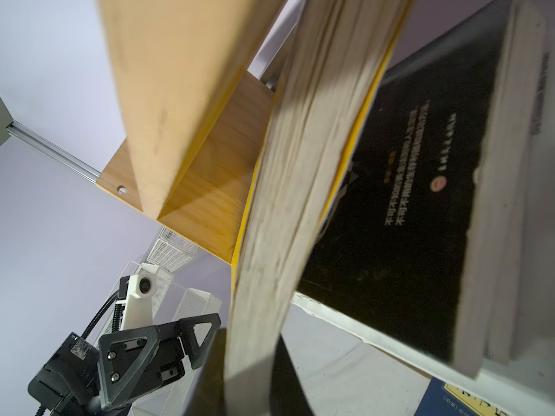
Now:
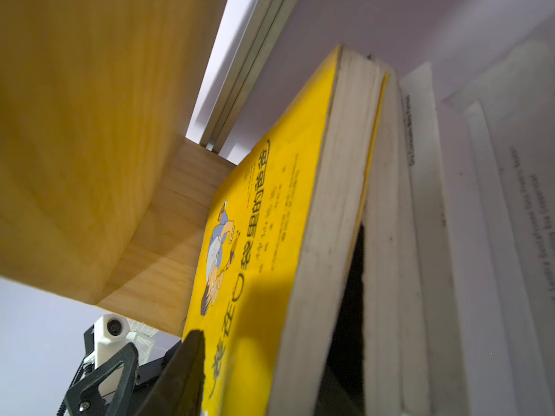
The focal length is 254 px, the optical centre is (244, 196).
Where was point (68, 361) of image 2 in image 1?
[97, 281]
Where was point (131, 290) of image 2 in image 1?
[188, 212]
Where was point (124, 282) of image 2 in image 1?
[181, 205]
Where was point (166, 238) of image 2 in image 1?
[221, 170]
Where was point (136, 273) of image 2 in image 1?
[192, 198]
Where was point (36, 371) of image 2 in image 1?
[70, 285]
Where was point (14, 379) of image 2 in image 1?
[51, 288]
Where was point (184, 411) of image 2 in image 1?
on the gripper
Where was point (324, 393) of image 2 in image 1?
on the gripper
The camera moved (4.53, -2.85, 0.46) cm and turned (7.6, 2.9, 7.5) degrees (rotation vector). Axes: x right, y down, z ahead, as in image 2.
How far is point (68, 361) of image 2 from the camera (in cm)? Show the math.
Same point in image 1: (97, 281)
Lens distortion: small, but non-square pixels can throw off triangulation
Depth by eye ≈ 69.5 cm
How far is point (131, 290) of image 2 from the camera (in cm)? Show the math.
Same point in image 1: (188, 212)
Lens distortion: small, but non-square pixels can throw off triangulation
Depth by eye ≈ 25.6 cm
